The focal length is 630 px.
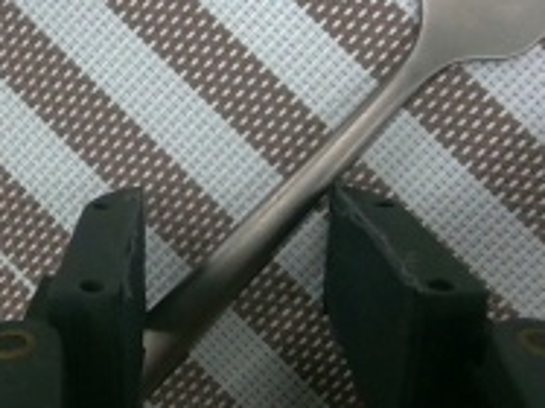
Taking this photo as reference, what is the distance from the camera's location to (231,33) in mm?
113

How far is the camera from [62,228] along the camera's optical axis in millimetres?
114

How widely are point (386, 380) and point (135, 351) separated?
0.100ft

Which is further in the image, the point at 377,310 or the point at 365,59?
the point at 365,59

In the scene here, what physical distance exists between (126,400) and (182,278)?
0.04 m

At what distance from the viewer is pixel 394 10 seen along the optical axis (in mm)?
114

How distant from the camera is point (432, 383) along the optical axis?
0.242ft

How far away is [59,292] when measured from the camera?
0.07 meters

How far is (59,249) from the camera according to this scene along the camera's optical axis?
114 mm

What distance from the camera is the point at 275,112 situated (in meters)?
0.11

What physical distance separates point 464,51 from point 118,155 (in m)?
0.06

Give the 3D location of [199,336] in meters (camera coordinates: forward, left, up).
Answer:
(0.104, 0.012, -0.022)

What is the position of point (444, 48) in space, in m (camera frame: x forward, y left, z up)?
(0.114, -0.029, 0.027)

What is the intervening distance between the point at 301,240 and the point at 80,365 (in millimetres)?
45

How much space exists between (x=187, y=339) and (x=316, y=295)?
2.3 cm

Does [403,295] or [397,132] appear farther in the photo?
[397,132]

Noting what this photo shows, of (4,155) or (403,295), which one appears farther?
(4,155)

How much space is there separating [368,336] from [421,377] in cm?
1.0

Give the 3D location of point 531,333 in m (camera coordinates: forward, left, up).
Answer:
(0.073, -0.028, -0.014)

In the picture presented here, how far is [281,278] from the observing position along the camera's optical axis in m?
0.11

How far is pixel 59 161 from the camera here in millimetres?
113
